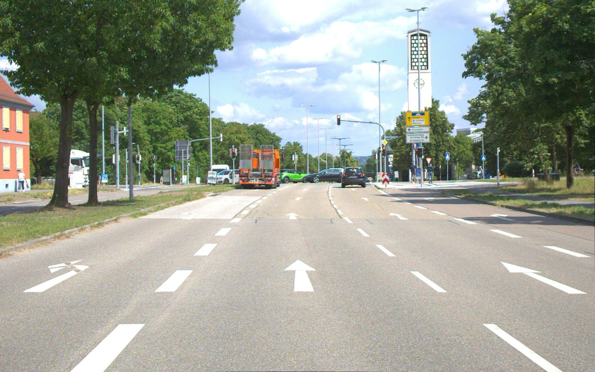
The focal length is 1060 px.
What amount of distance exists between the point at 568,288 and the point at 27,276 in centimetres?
755

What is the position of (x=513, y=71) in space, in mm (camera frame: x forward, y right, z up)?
(56382, 11577, 5861)

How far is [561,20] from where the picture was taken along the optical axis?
47.4m

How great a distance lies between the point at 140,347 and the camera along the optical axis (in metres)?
9.12

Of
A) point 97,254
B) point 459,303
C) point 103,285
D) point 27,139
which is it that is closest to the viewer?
point 459,303

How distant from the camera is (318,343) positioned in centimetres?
926

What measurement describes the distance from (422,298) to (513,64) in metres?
45.6

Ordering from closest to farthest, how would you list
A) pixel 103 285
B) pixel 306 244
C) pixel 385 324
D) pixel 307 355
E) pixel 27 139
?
pixel 307 355, pixel 385 324, pixel 103 285, pixel 306 244, pixel 27 139

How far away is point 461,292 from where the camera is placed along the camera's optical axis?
13.5 meters

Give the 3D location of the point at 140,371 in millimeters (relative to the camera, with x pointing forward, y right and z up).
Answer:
(8008, -1170, -1420)

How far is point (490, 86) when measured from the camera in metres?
69.7

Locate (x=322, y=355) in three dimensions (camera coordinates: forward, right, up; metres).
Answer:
(8.66, 0.22, -1.41)

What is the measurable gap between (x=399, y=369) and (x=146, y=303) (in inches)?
188

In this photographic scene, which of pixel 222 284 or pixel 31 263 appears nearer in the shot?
pixel 222 284

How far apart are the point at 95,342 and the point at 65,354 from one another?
2.04 ft

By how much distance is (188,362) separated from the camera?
27.5 feet

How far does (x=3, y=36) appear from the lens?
34521mm

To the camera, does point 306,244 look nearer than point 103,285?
No

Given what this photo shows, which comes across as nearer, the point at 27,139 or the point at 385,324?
the point at 385,324

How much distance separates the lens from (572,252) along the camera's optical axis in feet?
67.8

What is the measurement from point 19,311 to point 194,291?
2.53 m

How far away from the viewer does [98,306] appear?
11.9m

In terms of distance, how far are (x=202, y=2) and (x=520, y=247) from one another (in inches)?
716
